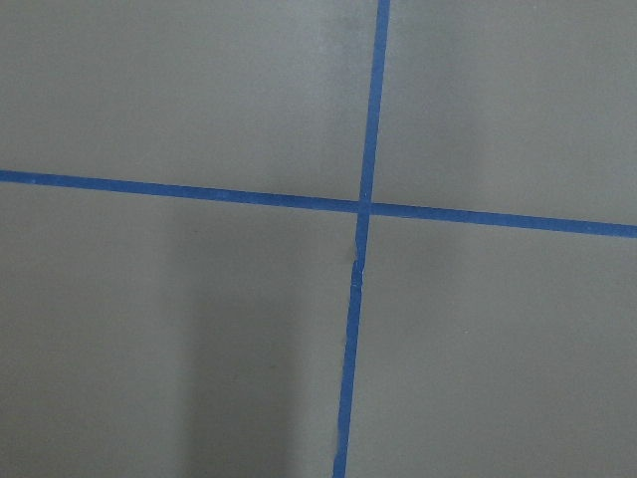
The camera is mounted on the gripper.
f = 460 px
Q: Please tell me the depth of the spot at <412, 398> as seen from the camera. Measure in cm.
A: 37.5 centimetres
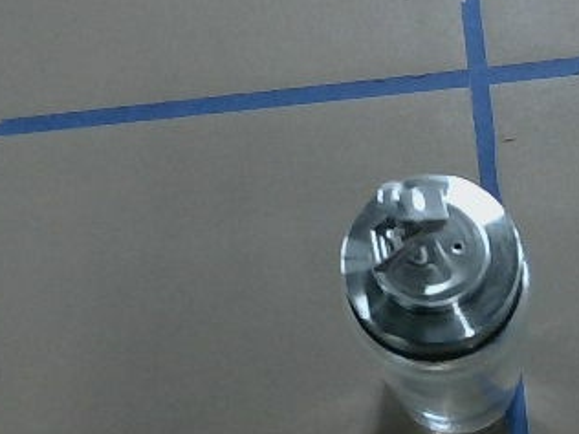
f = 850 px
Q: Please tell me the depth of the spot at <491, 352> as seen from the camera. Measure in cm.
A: 24.9 centimetres
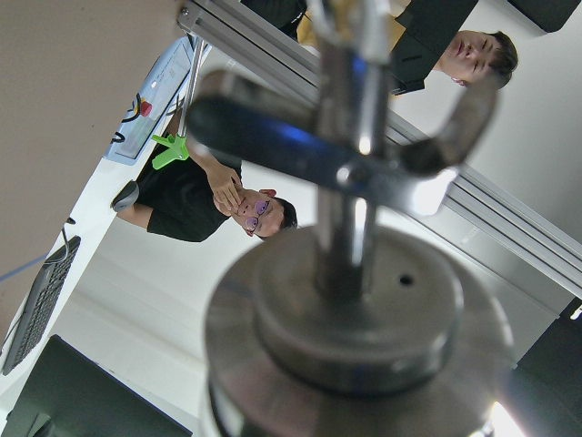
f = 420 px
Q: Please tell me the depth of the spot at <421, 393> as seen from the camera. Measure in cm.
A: 11.6 centimetres
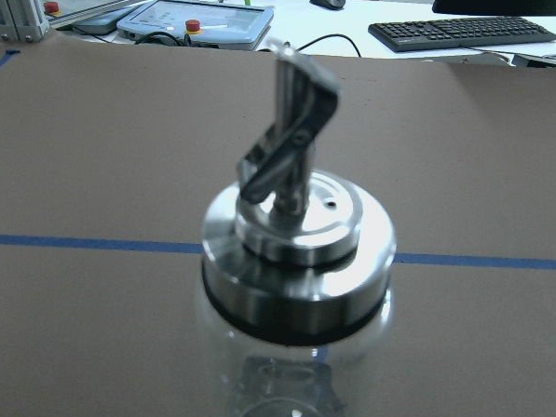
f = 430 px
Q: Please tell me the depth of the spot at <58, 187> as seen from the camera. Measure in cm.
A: 37.7 centimetres
